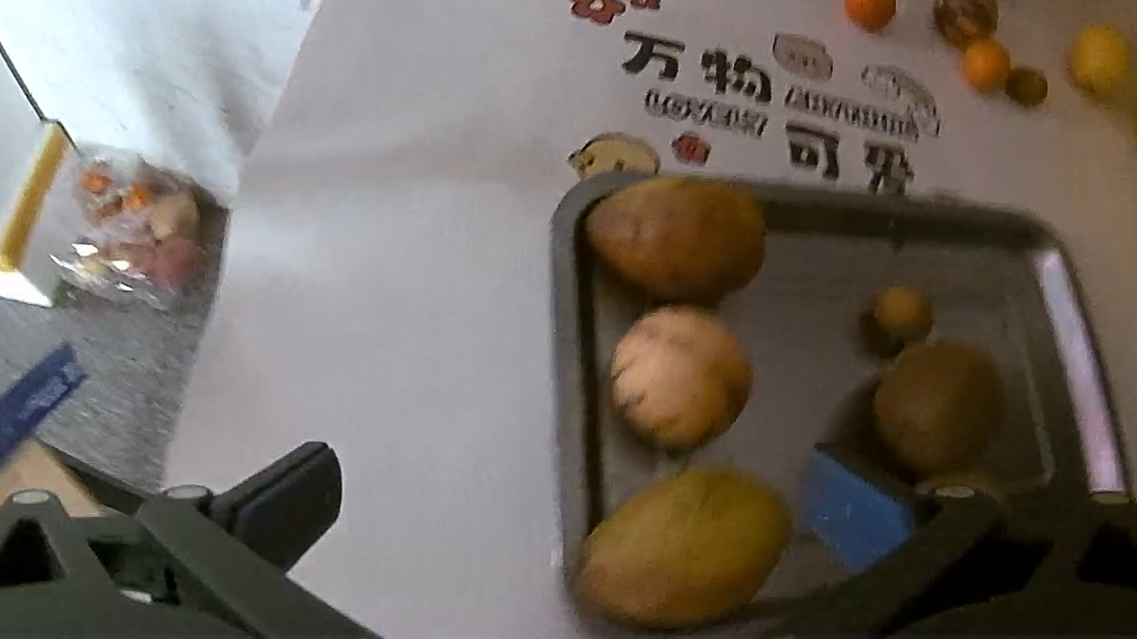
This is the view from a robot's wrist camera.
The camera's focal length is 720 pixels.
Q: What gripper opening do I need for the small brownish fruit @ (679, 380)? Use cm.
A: approximately 5.0 cm
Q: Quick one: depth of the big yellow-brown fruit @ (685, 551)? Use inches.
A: approximately 8.4 in
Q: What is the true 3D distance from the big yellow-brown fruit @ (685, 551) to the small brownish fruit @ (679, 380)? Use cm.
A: approximately 6.0 cm
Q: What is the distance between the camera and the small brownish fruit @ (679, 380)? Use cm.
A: approximately 24.6 cm
